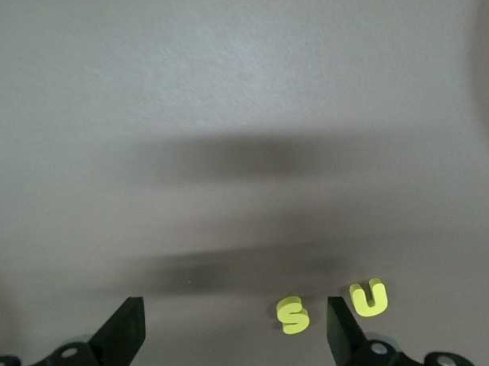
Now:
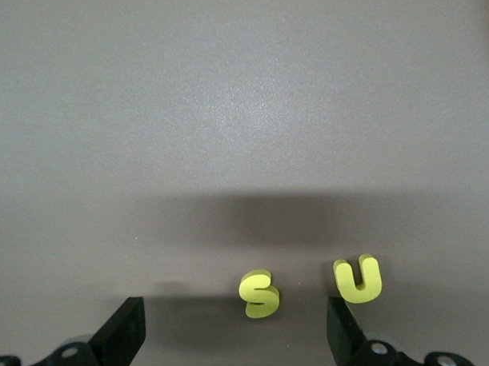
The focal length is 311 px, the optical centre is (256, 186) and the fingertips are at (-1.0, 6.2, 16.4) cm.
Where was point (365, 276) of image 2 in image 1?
[375, 297]
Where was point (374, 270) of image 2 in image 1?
[381, 291]
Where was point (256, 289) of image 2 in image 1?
[291, 313]
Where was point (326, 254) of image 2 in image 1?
[343, 278]
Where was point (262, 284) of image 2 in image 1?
[296, 309]
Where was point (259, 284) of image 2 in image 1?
[293, 310]
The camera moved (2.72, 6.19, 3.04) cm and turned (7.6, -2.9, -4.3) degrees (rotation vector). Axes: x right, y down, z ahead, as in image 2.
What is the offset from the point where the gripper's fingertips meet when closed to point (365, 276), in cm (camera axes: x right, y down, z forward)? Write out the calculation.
In image 1: (375, 297)
Lens distortion: small
Corrected for the turn = (375, 297) rotated by (-7.6, 2.9, 4.3) degrees = (390, 359)
Shift in y = 359 - 276 = 83 px
Pixels from centre = 359 - 186 = 173 px
Depth = (focal length * move down - pixels from centre * move ahead) / shift = (311 * 6.19 - 173 * 3.04) / 83 = (1925.09 - 525.92) / 83 = 1399.17 / 83 = 16.9 cm
Right of the camera = (x - centre x) * depth / focal length = (365 - 256) * 16.9 / 311 = 5.9 cm
Down from the camera = (y - centre y) * depth / focal length = (276 - 186) * 16.9 / 311 = 4.9 cm
From the fingertips = (right, down, depth) - fingertips = (5.9, 4.9, 16.9) - (-1.0, 6.2, 16.4) = (6.9, -1.3, 0.5) cm
Is that point where the fingertips would close? no
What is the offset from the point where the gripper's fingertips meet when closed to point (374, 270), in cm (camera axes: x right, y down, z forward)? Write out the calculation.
In image 1: (381, 291)
Lens distortion: small
Corrected for the turn = (381, 291) rotated by (-7.6, 2.9, 4.3) degrees = (397, 353)
Shift in y = 353 - 270 = 83 px
Pixels from centre = 353 - 186 = 167 px
Depth = (focal length * move down - pixels from centre * move ahead) / shift = (311 * 6.19 - 167 * 3.04) / 83 = (1925.09 - 507.68) / 83 = 1417.41 / 83 = 17.1 cm
Right of the camera = (x - centre x) * depth / focal length = (374 - 256) * 17.1 / 311 = 6.5 cm
Down from the camera = (y - centre y) * depth / focal length = (270 - 186) * 17.1 / 311 = 4.6 cm
From the fingertips = (right, down, depth) - fingertips = (6.5, 4.6, 17.1) - (-1.0, 6.2, 16.4) = (7.5, -1.6, 0.7) cm
Is that point where the fingertips would close? no
